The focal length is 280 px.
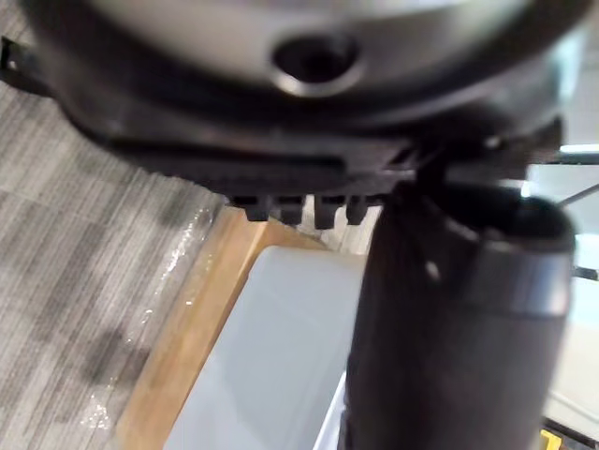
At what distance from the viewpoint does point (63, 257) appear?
0.51 metres

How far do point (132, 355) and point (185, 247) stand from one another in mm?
265

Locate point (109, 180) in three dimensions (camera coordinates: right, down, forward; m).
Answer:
(-0.384, -0.113, 0.524)

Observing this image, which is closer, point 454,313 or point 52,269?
point 454,313

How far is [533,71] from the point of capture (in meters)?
0.04

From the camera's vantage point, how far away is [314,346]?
1.180 feet

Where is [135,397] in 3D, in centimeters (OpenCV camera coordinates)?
(-41.1, 36.2, 64.1)

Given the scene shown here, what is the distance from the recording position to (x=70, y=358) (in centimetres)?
54.3

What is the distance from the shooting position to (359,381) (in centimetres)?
6.7

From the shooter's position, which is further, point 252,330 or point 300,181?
point 252,330

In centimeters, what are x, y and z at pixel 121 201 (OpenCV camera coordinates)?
(-37.5, -7.6, 54.2)

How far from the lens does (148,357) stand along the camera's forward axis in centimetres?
64.3

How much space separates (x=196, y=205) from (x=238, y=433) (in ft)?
1.50

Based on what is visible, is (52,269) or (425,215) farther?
(52,269)

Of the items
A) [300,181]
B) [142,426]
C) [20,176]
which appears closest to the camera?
[300,181]

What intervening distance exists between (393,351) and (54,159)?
63.7 cm

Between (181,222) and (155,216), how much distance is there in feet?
0.17

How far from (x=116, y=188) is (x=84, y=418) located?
49.1 centimetres

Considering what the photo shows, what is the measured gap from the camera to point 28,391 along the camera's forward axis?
507 millimetres

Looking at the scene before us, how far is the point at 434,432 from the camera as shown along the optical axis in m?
0.05

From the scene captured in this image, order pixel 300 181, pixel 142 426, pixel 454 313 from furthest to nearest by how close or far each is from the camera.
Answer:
pixel 142 426, pixel 300 181, pixel 454 313

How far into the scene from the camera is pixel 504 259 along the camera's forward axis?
4.5 centimetres

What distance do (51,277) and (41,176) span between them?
17.8 centimetres
